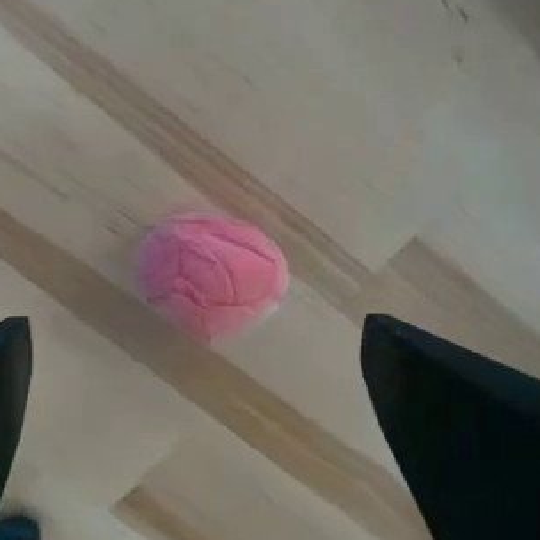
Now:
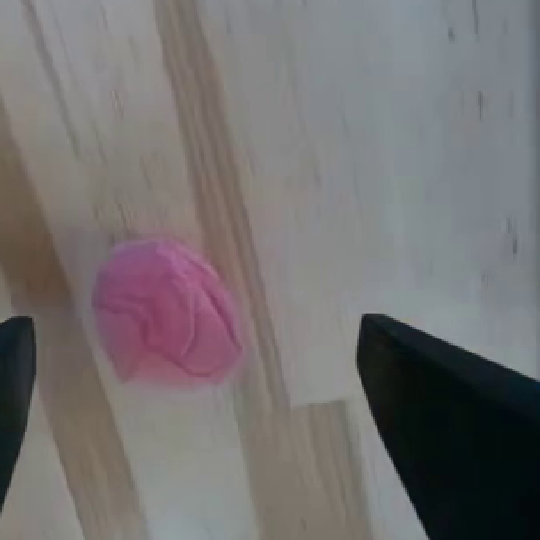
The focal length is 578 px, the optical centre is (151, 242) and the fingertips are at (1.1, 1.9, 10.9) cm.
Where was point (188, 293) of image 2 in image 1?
[203, 247]
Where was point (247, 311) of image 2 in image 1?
[281, 225]
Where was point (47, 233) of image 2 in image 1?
[90, 269]
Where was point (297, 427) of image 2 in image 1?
[392, 284]
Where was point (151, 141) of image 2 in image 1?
[114, 152]
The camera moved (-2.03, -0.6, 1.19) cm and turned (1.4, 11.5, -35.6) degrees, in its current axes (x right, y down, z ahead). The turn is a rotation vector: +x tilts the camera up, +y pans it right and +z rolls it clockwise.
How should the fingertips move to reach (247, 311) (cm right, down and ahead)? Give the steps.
In image 1: (281, 225)
Lens distortion: small
Corrected for the turn = (281, 225) rotated by (-1.4, -11.5, 35.6) degrees = (152, 281)
Parallax in x = 152 − 247 = -95 px
Pixels from centre = 152 − 151 = 1 px
Depth = (focal length × move right − pixels from centre × move ahead) / parallax = (578 × (-2.03) − 1 × 1.19) / (-95) = (-1173.34 − 1.19) / (-95) = -1174.53 / (-95) = 12.4 cm
Right of the camera = (x − centre x) × depth / focal length = (247 − 151) × 12.4 / 578 = 2.1 cm
Down from the camera = (y − centre y) × depth / focal length = (311 − 242) × 12.4 / 578 = 1.5 cm
From the fingertips = (right, down, depth) − fingertips = (2.1, 1.5, 12.4) − (1.1, 1.9, 10.9) = (1.0, -0.4, 1.5) cm
Would closing now pinch that exact spot? maybe
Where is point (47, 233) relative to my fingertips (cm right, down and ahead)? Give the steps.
In image 1: (90, 269)
Lens distortion: small
Corrected for the turn = (90, 269) rotated by (-1.4, -11.5, 35.6) degrees = (-33, 205)
Parallax in x = -33 − 47 = -80 px
Pixels from centre = -33 − 151 = -184 px
Depth = (focal length × move right − pixels from centre × move ahead) / parallax = (578 × (-2.03) − (-184) × 1.19) / (-80) = (-1173.34 − (-218.96)) / (-80) = -954.38 / (-80) = 11.9 cm
Right of the camera = (x − centre x) × depth / focal length = (47 − 151) × 11.9 / 578 = -2.1 cm
Down from the camera = (y − centre y) × depth / focal length = (233 − 242) × 11.9 / 578 = -0.2 cm
From the fingertips = (right, down, depth) − fingertips = (-2.1, -0.2, 11.9) − (1.1, 1.9, 10.9) = (-3.2, -2.1, 1.0) cm
Would closing now pinch that exact spot? no
